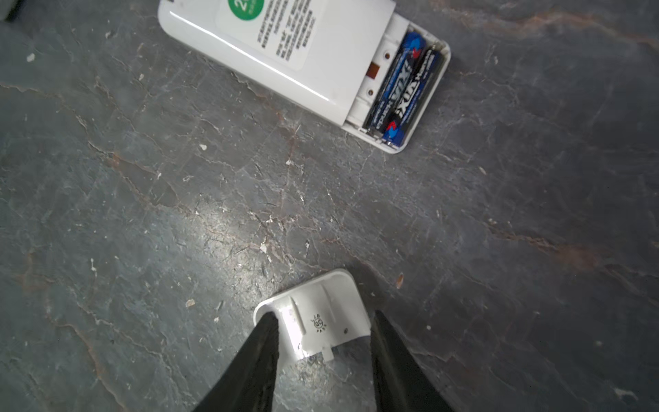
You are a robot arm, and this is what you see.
nearest to cam (the spot at pixel [506, 59]|the table near [142, 214]) ... The spot at pixel [506, 59]
far object the spot at pixel [256, 90] vs the remote near [285, 46] ... The spot at pixel [256, 90]
the loose white cover near [331, 303] distance to camera ... 12.2 cm
the spot at pixel [446, 373] depth ... 11.1 cm
the spot at pixel [563, 156] depth from viewpoint ... 11.2 cm
the spot at pixel [213, 263] vs the spot at pixel [400, 124] farther ... The spot at pixel [213, 263]
the spot at pixel [183, 251] depth value ... 14.1 cm
